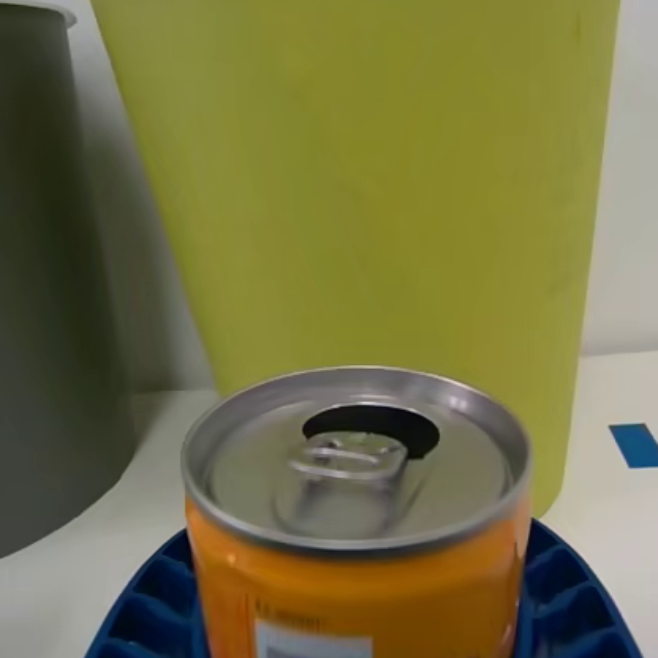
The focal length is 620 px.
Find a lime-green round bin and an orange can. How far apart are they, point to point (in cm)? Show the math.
Lime-green round bin: pixel (408, 119), depth ≈ 17.3 cm
Orange can: pixel (361, 579), depth ≈ 8.1 cm
Gap in the image plane ≈ 9.0 cm
Depth gap = 17.3 - 8.1 = 9.2 cm
Distance = sqrt(gap in the image plane^2 + depth gap^2) = sqrt(9.0^2 + 9.2^2) = 12.9 cm
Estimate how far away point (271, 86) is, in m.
0.170
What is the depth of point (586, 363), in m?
0.396
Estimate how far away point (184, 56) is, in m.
0.176
